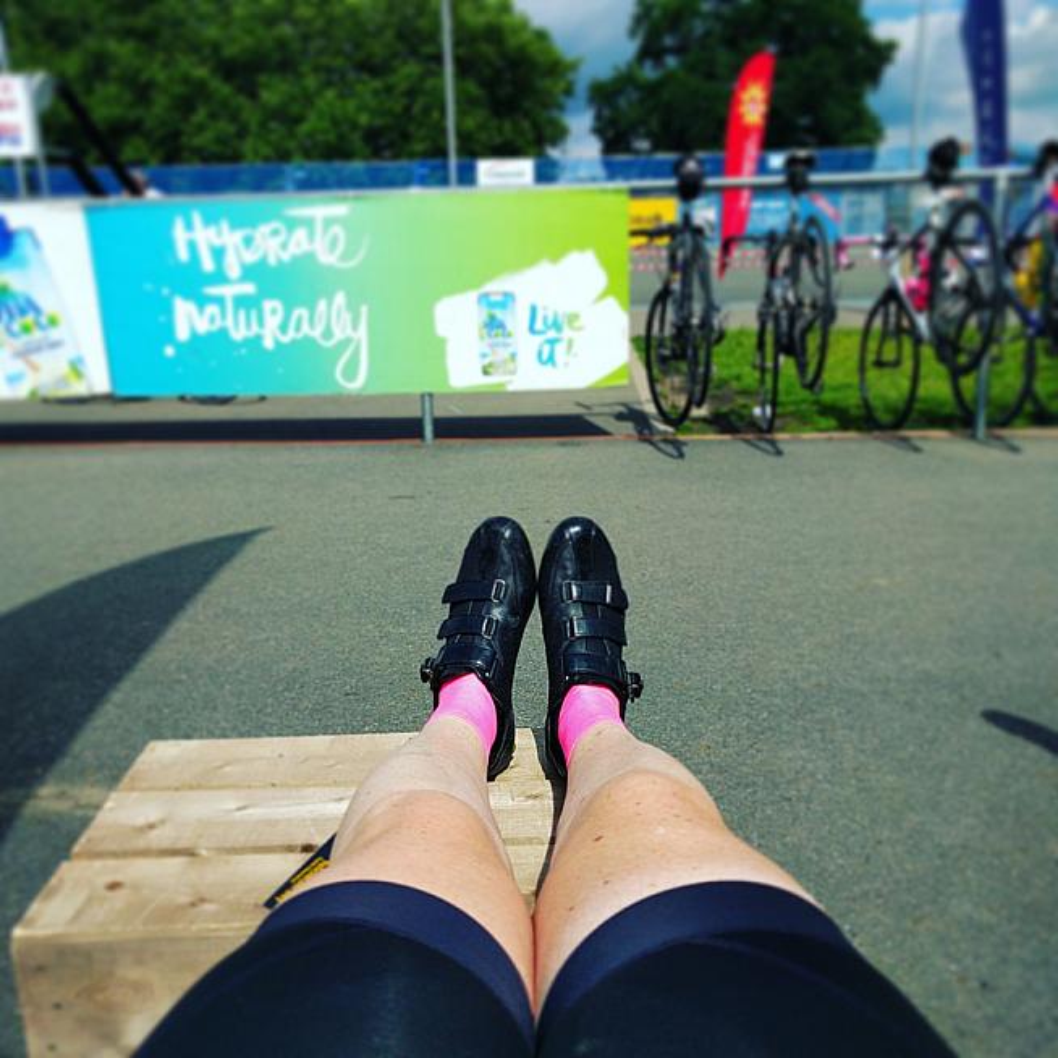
- Judging by the image, how wide do you think the pink sock at (584, 714) is?
- 0.07 m
- How much length does the black cycling shoe at (487, 622) have?
- 0.25 m
- The black cycling shoe at (487, 622) — depth?
- 1.38 m
- Tell me the distance between the camera and the pink sock at (584, 714).
- 1.45 m
- What is the depth value of the pallet wooden plank at (180, 893)?
- 1.57 m
